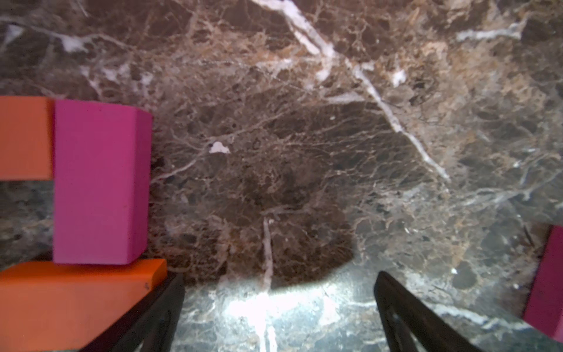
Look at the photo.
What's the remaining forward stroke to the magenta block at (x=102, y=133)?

12 mm.

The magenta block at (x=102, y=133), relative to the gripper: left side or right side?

left

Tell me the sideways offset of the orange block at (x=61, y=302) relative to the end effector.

For the orange block at (x=61, y=302): 86 mm left.

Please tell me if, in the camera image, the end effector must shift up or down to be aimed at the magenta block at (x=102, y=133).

Should be up.

